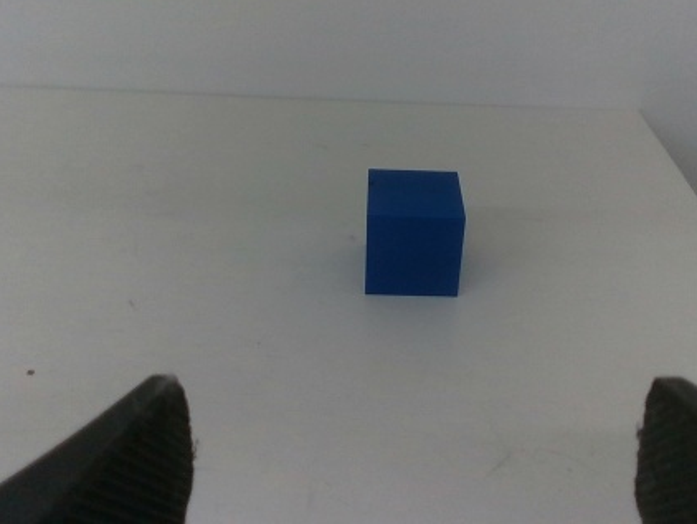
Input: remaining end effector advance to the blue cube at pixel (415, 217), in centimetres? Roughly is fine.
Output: 25 centimetres along the approach axis.
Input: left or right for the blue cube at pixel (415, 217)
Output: Should be right.
